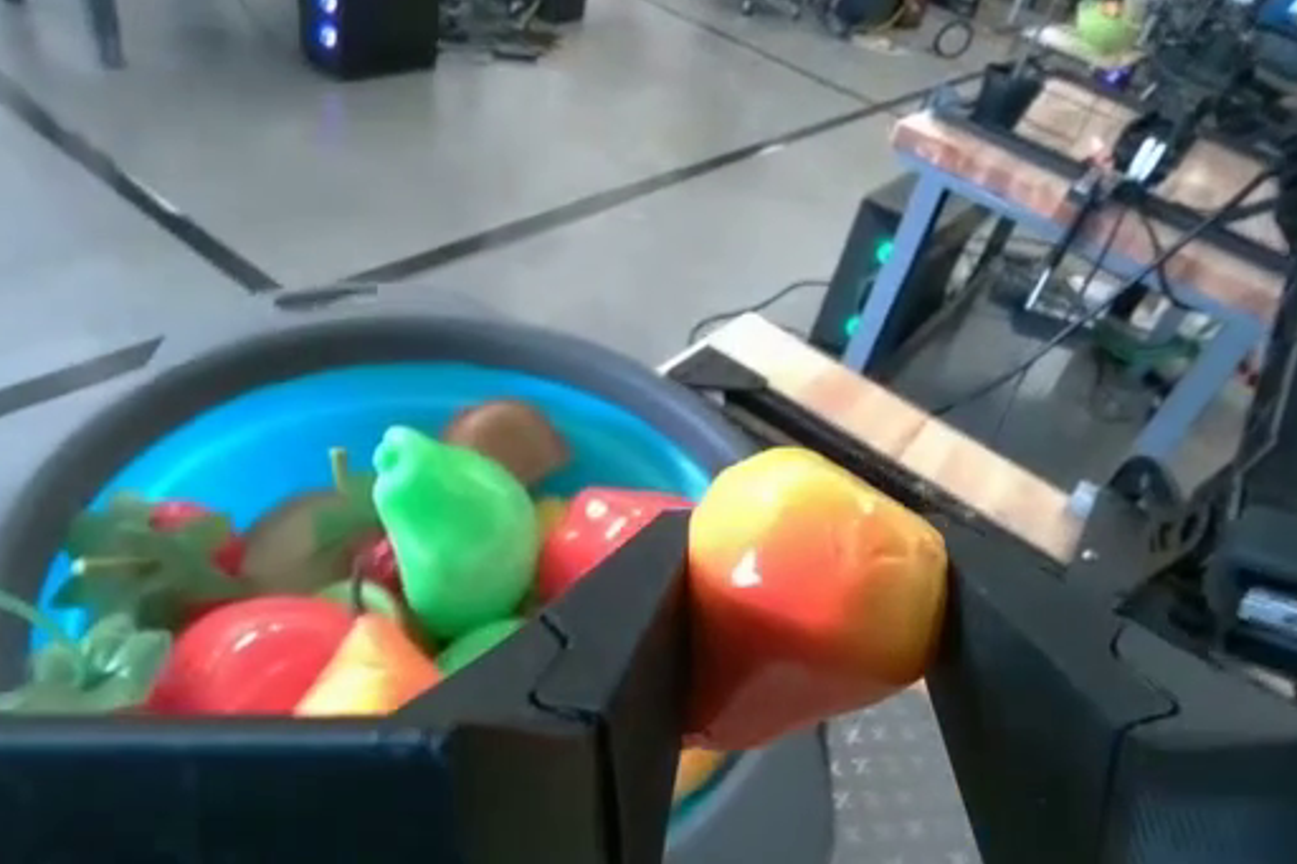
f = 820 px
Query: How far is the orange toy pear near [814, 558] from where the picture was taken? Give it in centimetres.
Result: around 8.5 cm
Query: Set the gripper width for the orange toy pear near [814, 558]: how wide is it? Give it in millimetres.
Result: around 27 mm
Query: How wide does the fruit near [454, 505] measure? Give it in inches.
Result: around 1.5 in
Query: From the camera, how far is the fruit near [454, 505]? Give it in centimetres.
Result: around 19.5 cm
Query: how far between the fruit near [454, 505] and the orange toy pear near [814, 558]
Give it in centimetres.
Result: around 13.3 cm
